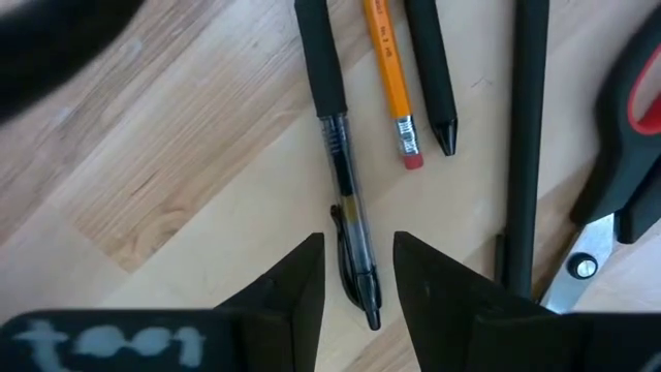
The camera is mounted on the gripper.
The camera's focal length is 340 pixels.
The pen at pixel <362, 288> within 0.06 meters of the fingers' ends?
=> Yes
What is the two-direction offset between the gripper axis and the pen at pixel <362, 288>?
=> Right: 0.001 meters, then down: 0.027 meters
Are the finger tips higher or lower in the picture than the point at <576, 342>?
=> Higher
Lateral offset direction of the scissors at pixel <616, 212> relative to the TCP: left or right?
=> Right
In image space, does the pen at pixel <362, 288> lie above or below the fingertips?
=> Below
